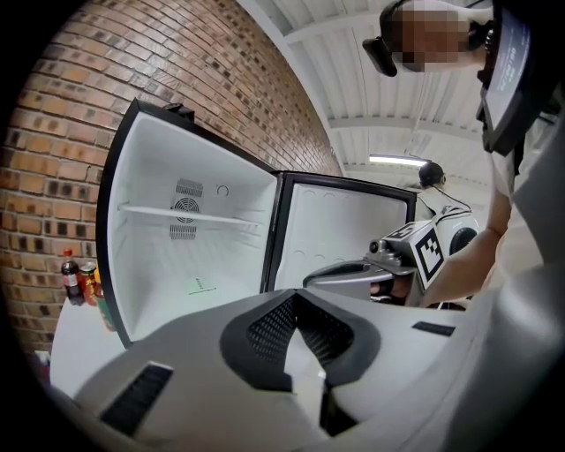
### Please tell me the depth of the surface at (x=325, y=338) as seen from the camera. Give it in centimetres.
6.6 centimetres

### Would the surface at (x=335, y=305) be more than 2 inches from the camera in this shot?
yes

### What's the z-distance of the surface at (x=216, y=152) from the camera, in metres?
0.251 metres

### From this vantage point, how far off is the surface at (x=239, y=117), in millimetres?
576 millimetres

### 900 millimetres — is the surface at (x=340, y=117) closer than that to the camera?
no

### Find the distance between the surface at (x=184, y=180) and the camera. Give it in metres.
0.343 metres

